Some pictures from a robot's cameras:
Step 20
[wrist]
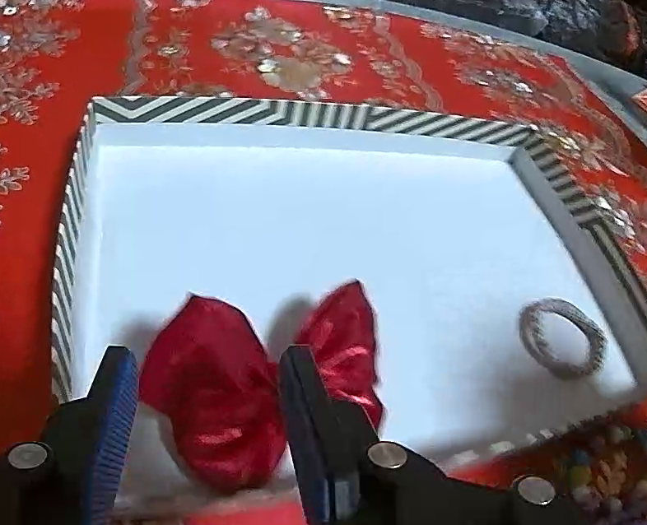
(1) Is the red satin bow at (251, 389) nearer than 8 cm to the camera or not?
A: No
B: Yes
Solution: A
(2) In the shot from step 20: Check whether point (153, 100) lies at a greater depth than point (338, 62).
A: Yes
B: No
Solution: B
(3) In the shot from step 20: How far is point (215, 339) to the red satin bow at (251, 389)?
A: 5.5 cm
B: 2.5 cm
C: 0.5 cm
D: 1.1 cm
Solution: B
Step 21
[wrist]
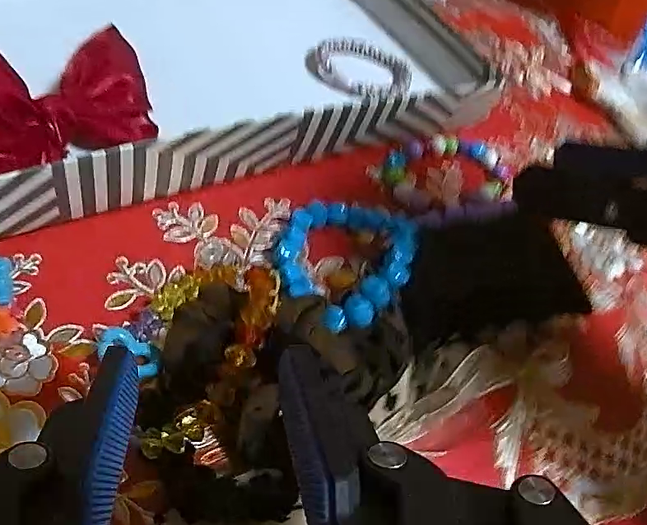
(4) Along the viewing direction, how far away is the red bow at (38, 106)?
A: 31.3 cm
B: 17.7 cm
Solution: B
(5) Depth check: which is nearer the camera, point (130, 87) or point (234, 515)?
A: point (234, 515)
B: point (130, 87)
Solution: A
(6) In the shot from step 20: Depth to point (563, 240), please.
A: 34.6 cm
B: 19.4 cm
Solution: A
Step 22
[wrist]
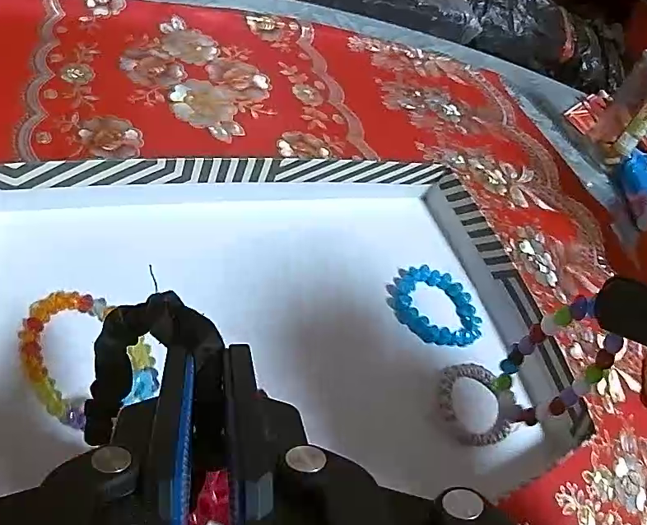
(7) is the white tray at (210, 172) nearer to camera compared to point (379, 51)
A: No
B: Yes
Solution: B
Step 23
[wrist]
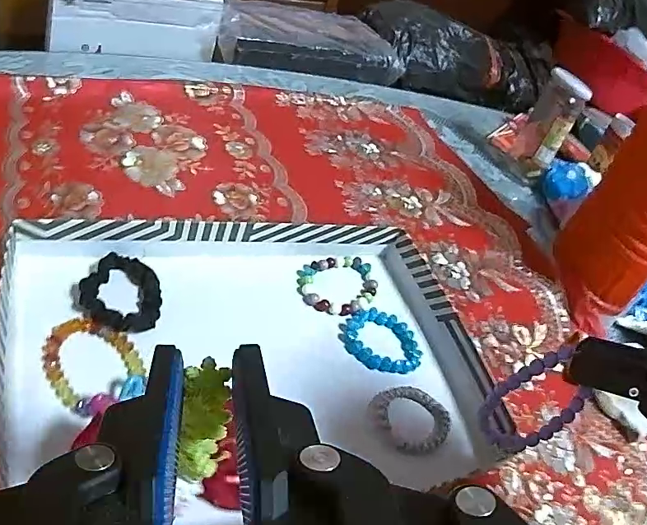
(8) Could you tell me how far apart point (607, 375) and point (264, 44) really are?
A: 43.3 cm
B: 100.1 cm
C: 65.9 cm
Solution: C
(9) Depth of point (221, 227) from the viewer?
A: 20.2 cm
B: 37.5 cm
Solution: B
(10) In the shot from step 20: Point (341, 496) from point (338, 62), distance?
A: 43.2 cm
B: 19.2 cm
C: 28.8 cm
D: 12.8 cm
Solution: A
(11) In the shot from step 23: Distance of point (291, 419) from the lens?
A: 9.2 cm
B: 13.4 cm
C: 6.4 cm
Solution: A
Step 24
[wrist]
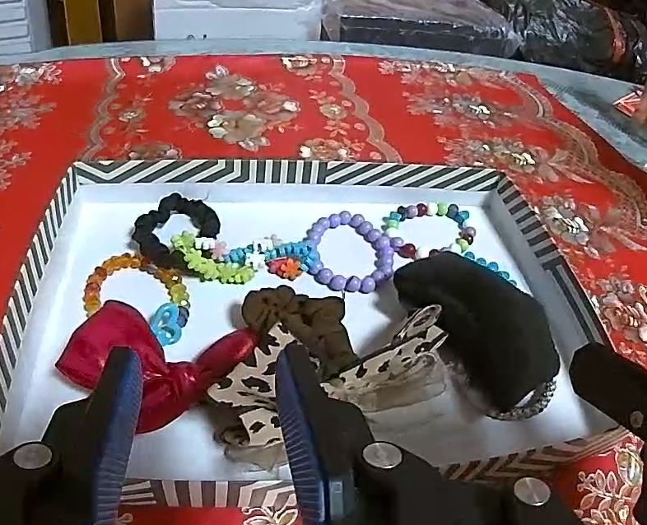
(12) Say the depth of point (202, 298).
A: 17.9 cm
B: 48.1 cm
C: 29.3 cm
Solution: C
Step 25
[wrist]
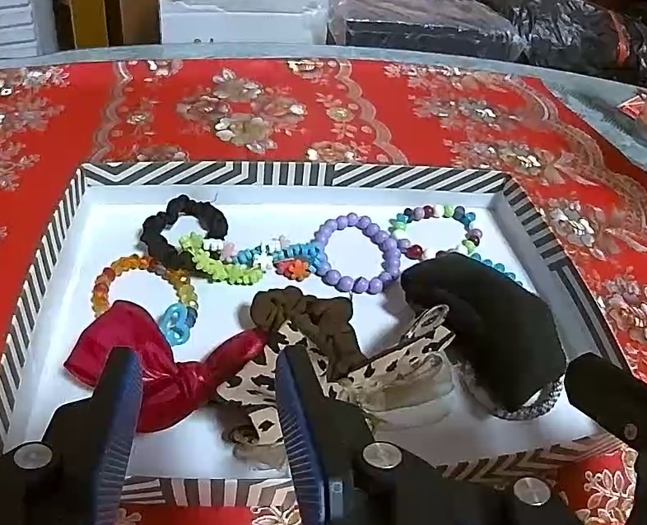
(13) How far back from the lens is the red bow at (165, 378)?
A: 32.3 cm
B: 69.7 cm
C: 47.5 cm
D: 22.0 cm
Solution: D
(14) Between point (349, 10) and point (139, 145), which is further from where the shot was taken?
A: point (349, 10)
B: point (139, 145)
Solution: A
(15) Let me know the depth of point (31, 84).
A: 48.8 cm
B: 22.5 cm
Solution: A
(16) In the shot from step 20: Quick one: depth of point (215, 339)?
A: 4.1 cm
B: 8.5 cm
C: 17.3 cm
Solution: C
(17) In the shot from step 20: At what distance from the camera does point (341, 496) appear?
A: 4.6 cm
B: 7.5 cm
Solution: B
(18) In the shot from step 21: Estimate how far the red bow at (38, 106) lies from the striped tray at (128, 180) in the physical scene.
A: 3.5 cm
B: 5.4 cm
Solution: B
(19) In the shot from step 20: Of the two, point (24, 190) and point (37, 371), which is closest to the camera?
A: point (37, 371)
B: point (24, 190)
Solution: A
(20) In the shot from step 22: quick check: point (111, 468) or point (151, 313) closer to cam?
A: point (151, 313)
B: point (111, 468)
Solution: B
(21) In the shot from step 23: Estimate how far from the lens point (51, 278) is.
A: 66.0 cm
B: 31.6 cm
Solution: B
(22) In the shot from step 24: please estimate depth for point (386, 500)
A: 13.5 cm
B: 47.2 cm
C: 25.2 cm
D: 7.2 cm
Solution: D
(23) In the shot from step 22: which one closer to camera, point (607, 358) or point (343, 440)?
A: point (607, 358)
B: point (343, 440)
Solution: A
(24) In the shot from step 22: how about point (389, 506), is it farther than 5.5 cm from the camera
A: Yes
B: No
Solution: A
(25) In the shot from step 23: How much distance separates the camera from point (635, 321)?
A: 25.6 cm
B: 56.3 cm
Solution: B
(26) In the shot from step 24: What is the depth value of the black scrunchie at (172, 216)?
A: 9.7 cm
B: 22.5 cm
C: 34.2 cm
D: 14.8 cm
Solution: C
